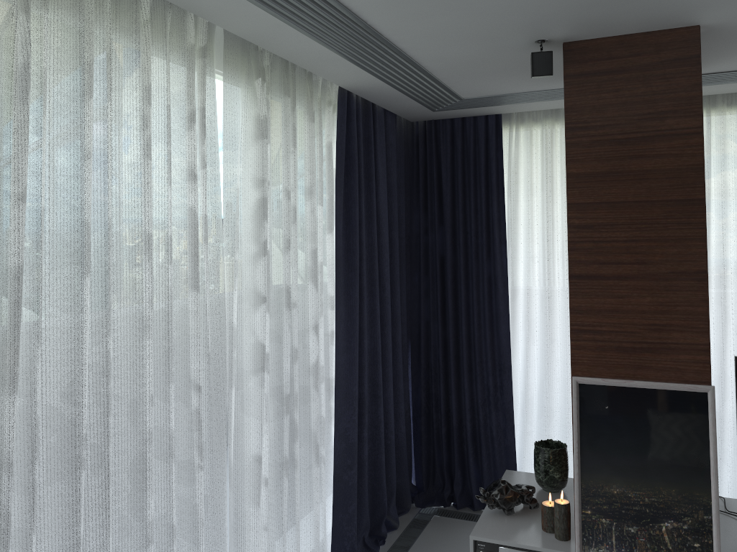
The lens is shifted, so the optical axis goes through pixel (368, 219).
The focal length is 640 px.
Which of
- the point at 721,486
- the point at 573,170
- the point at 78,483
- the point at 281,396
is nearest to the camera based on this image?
the point at 78,483

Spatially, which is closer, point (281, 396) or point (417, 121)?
point (281, 396)

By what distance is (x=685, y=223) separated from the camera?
2393mm

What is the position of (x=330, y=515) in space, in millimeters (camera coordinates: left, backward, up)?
(192, -3222, -1504)

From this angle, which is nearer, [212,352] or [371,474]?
[212,352]

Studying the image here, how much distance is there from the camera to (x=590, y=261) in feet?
8.27

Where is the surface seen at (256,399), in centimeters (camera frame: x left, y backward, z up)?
(44, -252, -72)

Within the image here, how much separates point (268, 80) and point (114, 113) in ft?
2.85

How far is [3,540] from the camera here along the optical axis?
4.91 ft

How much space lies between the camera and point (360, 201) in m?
3.55

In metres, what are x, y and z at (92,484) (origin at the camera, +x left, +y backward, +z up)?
(0.79, -1.83, -0.76)

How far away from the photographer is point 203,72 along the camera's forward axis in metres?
2.26

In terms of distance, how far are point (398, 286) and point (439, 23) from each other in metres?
2.02

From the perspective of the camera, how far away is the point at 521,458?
4.07 m

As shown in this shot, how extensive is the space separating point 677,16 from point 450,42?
83 centimetres

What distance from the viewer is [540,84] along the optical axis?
329cm

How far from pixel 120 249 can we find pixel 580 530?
6.60 ft

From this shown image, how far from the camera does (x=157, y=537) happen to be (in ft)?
6.80

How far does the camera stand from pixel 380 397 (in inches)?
144

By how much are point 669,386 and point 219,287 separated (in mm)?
1726

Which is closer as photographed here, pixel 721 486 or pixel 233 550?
pixel 233 550

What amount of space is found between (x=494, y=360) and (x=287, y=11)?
8.99 feet

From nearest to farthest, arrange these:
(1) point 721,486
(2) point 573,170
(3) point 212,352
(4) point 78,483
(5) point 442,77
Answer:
(4) point 78,483
(3) point 212,352
(2) point 573,170
(5) point 442,77
(1) point 721,486
